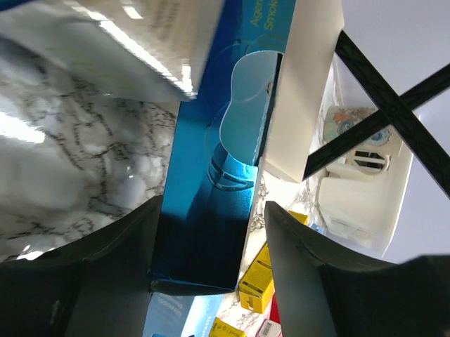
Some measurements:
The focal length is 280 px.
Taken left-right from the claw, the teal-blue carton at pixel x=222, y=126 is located 0.005 m to the right.
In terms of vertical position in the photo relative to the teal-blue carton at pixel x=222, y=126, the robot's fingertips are further down.
